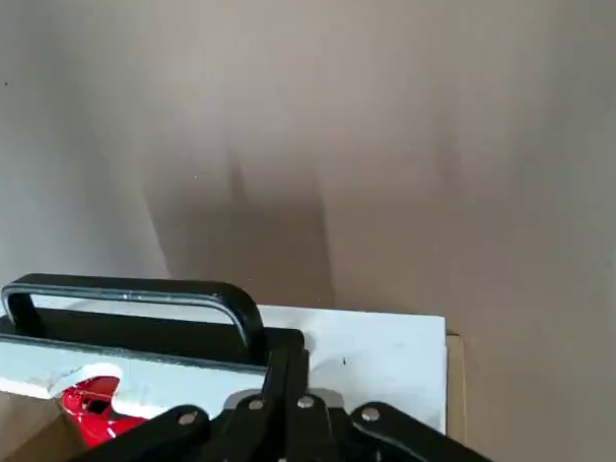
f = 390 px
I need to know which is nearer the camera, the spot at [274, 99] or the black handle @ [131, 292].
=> the black handle @ [131, 292]
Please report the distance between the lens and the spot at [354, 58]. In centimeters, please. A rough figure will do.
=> 26 cm
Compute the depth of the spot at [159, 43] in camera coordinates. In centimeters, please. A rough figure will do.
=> 30 cm
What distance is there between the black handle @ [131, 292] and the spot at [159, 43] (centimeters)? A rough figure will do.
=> 22 cm
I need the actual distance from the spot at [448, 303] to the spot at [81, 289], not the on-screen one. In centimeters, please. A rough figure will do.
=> 26 cm
